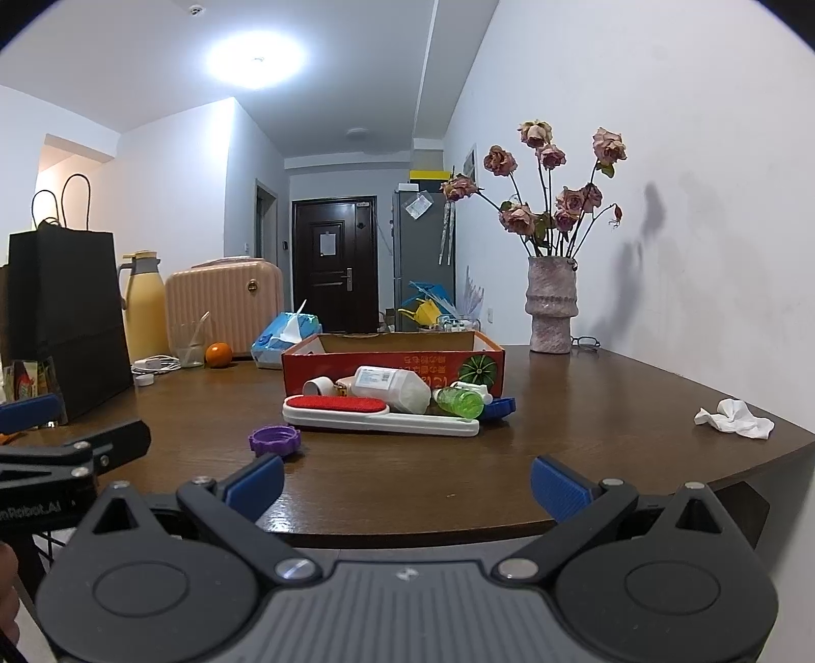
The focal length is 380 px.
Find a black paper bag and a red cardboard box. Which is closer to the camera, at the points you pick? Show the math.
Black paper bag: at (83, 357), depth ≈ 46.9 cm
Red cardboard box: at (442, 357), depth ≈ 53.3 cm
Depths: 46.9 < 53.3
Answer: black paper bag
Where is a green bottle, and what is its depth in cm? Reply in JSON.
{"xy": [465, 404], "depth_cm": 42.9}
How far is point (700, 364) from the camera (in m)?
0.593
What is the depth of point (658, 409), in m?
0.470
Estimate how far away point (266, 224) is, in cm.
410.5
